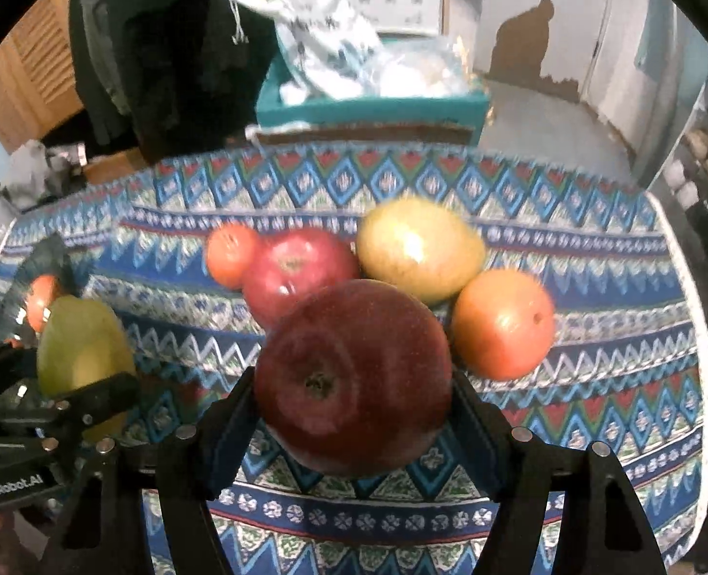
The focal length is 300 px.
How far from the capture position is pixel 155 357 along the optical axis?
0.18 m

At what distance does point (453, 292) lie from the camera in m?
0.17

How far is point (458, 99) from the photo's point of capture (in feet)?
1.16

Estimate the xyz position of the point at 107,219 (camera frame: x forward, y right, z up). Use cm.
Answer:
(26.7, -30.1, 8.6)

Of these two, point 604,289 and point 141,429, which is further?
point 604,289

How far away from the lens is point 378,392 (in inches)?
3.16

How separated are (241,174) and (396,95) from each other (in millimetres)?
280

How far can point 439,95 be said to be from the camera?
14.68 inches

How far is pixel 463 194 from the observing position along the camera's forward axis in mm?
233

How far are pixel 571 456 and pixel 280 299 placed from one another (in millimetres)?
145

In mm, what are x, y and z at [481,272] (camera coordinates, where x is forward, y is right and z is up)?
(168, 76, 9)

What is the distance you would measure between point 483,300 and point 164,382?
216mm

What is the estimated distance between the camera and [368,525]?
0.437ft

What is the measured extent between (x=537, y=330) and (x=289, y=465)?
163 mm

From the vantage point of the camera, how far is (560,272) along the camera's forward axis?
20.5 centimetres

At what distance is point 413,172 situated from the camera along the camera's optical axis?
0.783 ft

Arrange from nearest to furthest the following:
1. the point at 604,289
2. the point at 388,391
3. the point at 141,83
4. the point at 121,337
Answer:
the point at 388,391
the point at 121,337
the point at 604,289
the point at 141,83

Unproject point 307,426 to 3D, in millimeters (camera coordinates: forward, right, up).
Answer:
(83, -14, -42)

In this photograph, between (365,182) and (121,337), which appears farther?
(365,182)

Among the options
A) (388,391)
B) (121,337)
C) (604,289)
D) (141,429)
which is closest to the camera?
(388,391)

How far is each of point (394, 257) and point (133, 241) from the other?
23.2cm

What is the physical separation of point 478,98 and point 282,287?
405mm

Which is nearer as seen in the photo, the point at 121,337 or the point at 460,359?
the point at 121,337
